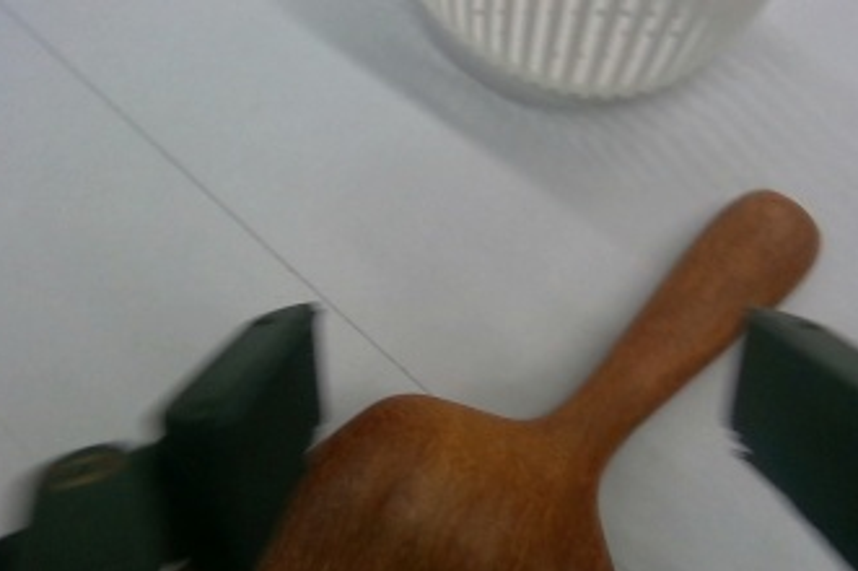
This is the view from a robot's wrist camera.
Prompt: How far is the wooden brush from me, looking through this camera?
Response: 119 mm

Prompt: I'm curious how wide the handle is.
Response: 22 mm

